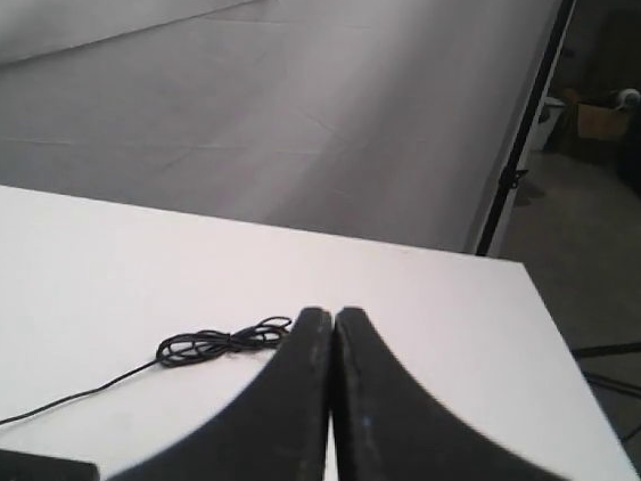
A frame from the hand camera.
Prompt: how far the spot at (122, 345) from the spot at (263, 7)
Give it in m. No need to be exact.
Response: approximately 0.72 metres

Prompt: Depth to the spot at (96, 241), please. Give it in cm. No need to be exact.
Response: approximately 59 centimetres

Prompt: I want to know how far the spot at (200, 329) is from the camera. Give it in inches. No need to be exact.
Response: approximately 20 inches

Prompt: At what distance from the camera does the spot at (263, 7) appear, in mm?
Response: approximately 990 millimetres

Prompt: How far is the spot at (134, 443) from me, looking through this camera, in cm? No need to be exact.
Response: approximately 40 centimetres

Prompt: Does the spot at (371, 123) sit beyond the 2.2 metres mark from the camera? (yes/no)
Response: no

